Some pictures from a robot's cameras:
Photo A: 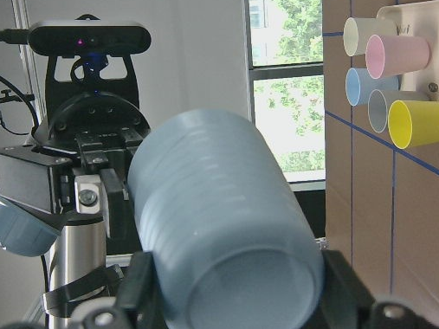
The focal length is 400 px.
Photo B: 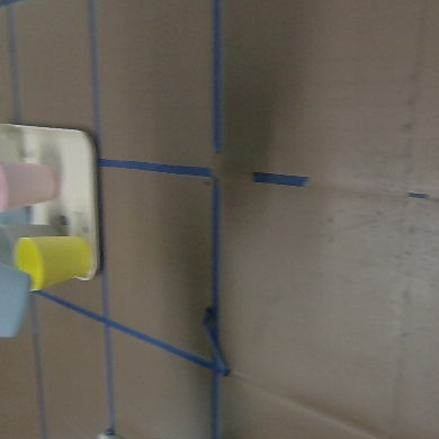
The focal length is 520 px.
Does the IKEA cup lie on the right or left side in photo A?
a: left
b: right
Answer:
b
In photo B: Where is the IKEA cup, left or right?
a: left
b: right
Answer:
a
